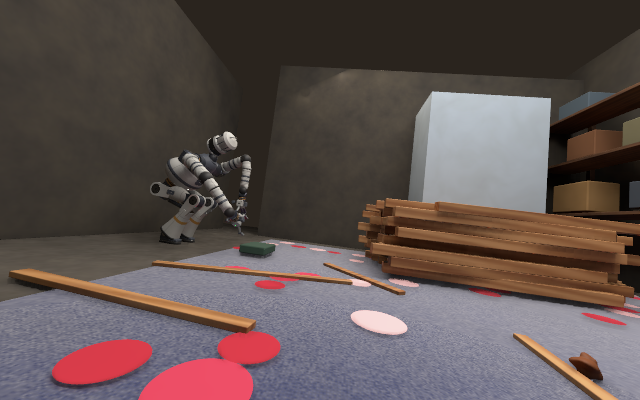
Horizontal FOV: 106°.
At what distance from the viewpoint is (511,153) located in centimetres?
243.8

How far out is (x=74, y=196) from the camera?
1.646 metres

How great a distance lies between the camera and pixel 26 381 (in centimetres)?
38.1

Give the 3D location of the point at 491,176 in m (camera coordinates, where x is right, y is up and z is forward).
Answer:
(1.719, 0.235, 2.438)

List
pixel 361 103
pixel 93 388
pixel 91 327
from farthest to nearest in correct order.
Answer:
pixel 361 103, pixel 91 327, pixel 93 388

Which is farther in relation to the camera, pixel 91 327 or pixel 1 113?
pixel 1 113

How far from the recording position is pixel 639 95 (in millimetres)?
2090

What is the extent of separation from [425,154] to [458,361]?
2.282 meters

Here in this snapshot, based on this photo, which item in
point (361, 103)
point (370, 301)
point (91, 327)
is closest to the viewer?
point (91, 327)

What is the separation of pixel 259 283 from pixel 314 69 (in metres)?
3.197

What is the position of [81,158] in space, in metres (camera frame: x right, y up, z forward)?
(-1.629, 0.284, 1.662)

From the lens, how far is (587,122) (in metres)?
2.630

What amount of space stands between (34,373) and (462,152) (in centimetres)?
294.4

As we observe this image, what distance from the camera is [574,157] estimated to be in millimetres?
2515

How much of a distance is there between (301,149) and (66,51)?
7.326ft

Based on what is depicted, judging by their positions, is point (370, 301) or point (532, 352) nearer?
point (532, 352)

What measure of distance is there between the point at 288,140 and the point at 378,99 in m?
1.323

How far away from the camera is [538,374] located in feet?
1.921

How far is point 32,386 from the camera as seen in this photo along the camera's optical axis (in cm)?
37.3

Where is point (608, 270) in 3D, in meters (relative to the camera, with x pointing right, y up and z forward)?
(1.706, -0.417, 1.439)

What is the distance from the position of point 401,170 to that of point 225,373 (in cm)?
302.7

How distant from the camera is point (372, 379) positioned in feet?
1.606
